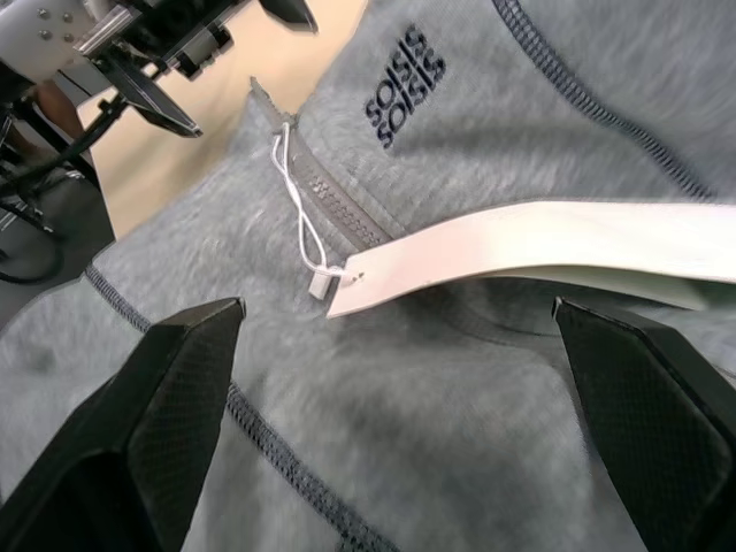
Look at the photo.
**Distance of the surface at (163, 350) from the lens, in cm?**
7.1 cm.

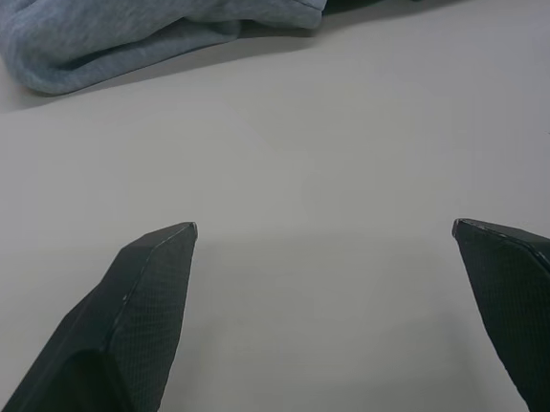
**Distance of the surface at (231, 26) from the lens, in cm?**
23.8 cm.

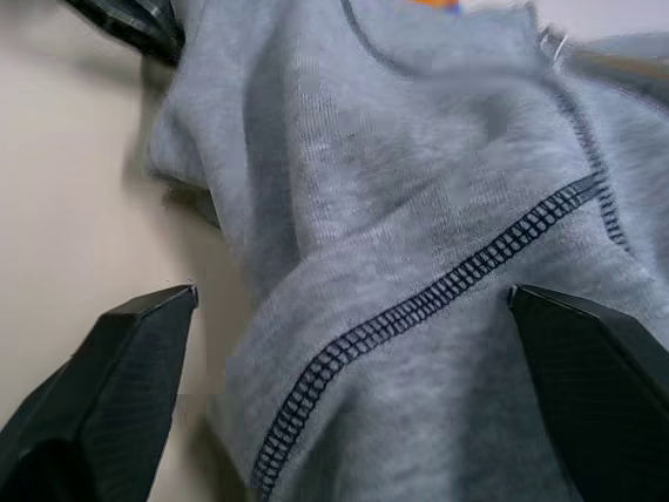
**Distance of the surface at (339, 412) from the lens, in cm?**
8.0 cm.

